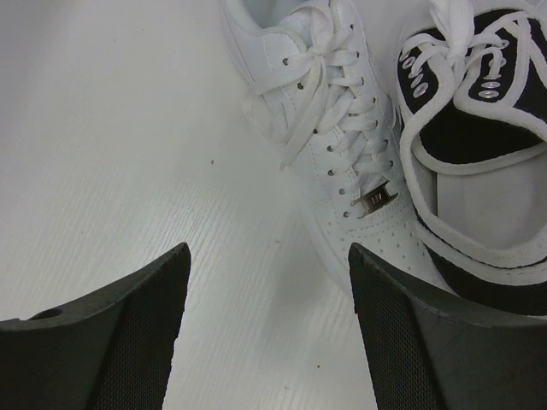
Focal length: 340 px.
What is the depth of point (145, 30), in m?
0.289
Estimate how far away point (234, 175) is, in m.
0.270
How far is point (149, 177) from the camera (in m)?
0.272
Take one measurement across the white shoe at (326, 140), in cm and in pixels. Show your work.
Actual size ≈ 7.2 cm
Edge pixels: (281, 154), (394, 122)
Size in pixels = √((394 − 281)² + (154 − 122)²) = 117 px
